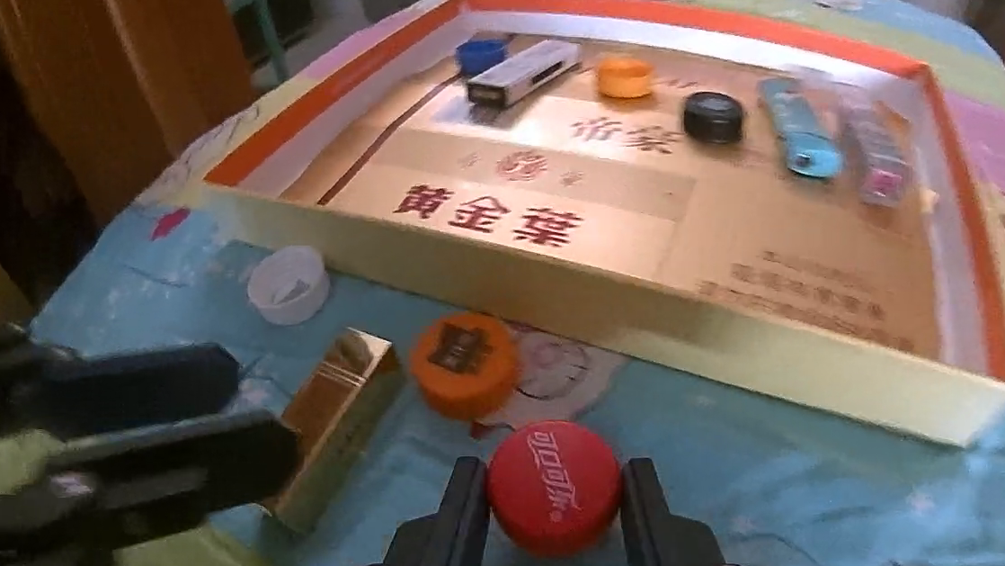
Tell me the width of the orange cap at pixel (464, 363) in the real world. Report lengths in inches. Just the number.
1.2
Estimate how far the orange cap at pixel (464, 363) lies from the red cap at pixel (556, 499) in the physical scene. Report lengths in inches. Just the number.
2.1
